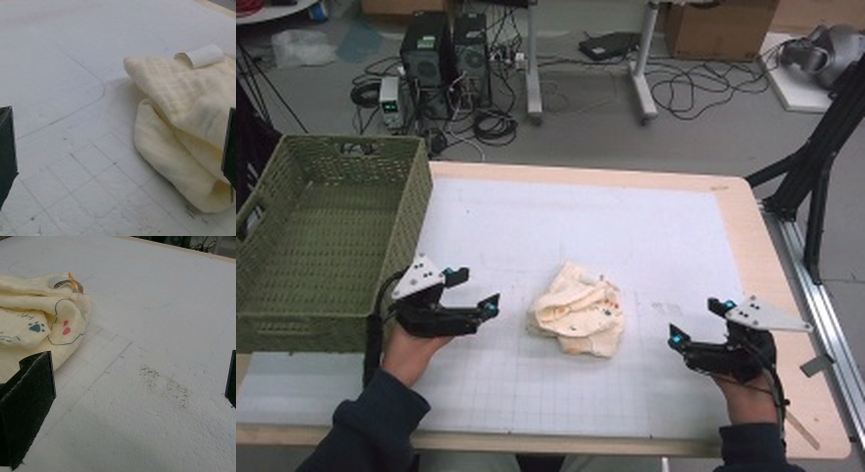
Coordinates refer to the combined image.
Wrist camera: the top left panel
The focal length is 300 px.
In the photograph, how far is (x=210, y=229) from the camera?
0.183 m

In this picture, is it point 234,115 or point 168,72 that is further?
point 168,72

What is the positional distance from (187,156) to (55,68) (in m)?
0.151

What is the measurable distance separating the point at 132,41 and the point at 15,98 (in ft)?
0.576

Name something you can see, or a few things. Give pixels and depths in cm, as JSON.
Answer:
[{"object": "cloth", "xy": [217, 107], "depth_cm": 18.1}]

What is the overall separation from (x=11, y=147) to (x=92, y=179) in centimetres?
10.5

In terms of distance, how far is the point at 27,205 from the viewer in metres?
0.167

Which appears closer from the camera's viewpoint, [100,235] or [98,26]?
[100,235]

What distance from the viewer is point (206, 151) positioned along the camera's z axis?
0.624 feet

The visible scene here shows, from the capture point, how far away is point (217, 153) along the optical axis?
185mm

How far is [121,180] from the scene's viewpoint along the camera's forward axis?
0.196m

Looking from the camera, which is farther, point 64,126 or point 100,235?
point 64,126

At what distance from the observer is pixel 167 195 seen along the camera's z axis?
0.195m

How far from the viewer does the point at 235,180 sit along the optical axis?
3.93 inches

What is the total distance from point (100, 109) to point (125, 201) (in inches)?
3.49

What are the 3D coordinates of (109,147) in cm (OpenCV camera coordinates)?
(-0.7, 2.1, 21.6)

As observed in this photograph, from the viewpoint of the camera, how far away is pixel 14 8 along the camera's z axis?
364 millimetres

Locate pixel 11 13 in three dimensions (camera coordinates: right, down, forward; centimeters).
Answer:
(-13.3, -13.1, 35.3)
